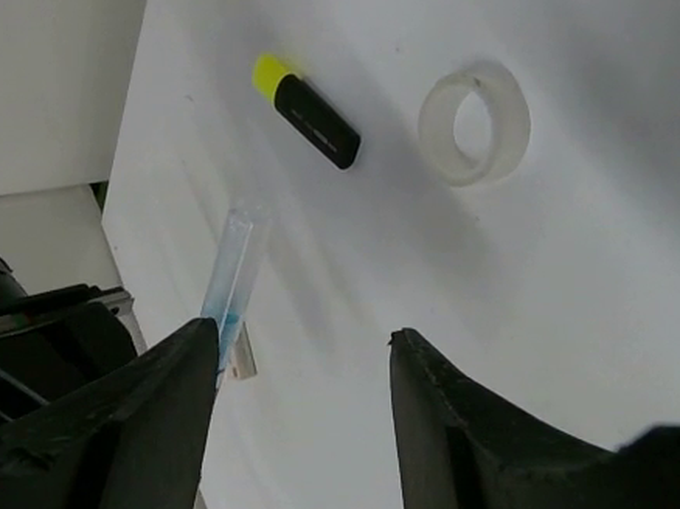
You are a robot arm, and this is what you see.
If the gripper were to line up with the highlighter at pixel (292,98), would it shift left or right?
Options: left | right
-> left
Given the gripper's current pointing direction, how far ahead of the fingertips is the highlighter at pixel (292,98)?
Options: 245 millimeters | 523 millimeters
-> 245 millimeters
